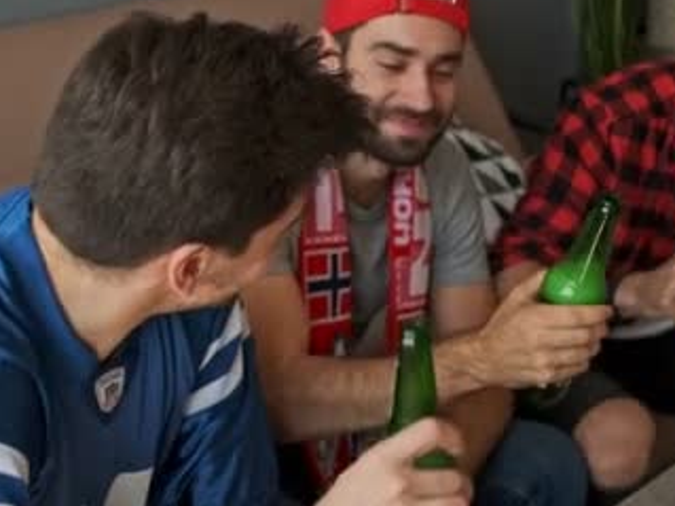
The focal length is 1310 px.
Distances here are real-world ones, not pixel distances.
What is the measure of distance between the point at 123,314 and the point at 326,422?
594 millimetres

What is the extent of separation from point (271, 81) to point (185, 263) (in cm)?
17

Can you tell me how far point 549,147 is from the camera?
2.12m

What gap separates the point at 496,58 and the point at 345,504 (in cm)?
241

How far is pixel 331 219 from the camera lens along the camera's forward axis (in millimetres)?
1801

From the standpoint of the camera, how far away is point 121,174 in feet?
3.50

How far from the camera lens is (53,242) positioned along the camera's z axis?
1157 mm

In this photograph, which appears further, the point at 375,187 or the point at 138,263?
the point at 375,187

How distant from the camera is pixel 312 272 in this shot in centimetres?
182

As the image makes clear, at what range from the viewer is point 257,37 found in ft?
3.72

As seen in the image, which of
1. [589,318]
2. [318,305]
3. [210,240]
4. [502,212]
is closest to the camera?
[210,240]

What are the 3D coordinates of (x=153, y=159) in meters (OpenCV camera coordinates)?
(-0.15, -0.07, 1.06)

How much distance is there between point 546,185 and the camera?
2095mm

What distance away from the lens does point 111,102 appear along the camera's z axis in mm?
1073

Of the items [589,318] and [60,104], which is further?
[589,318]

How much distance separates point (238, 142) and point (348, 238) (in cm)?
78

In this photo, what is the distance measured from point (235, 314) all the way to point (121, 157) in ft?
1.22

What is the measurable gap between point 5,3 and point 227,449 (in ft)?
3.82

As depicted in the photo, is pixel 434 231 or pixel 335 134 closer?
pixel 335 134

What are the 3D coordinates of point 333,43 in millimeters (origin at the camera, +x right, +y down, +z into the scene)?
(-6, -291, 1827)

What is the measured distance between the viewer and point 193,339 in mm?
1348

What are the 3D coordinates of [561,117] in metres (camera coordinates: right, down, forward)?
(0.36, -0.22, 2.13)

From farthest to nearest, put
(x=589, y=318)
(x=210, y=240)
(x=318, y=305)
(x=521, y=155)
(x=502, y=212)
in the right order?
1. (x=521, y=155)
2. (x=502, y=212)
3. (x=318, y=305)
4. (x=589, y=318)
5. (x=210, y=240)
